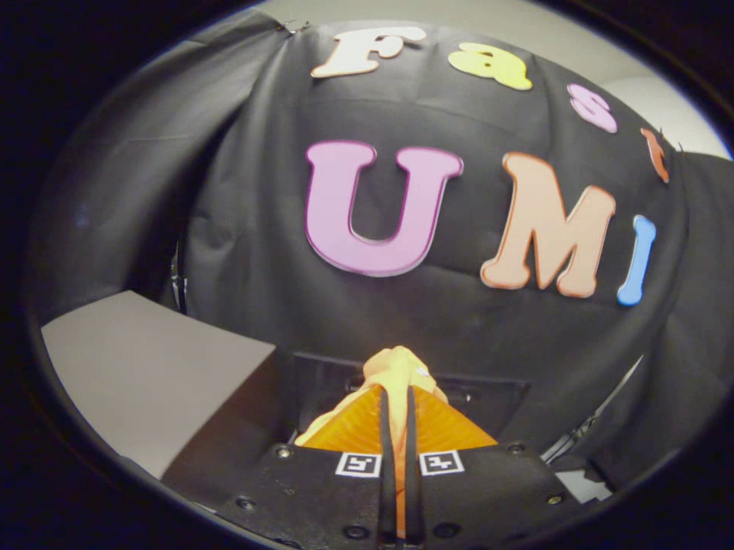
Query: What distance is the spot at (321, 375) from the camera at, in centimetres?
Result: Seen from the camera, the spot at (321, 375) lies at a depth of 31.3 centimetres.
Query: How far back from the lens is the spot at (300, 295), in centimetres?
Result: In camera coordinates, the spot at (300, 295) has a depth of 54.8 centimetres.
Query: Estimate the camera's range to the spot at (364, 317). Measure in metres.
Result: The estimated depth of the spot at (364, 317) from the camera is 0.525 metres.
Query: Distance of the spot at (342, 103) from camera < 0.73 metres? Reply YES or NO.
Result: YES
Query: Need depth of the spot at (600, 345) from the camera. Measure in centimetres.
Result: Looking through the camera, the spot at (600, 345) is about 44.2 centimetres away.
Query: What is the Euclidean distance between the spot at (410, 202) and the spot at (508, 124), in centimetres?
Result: The distance of the spot at (410, 202) from the spot at (508, 124) is about 30.5 centimetres.
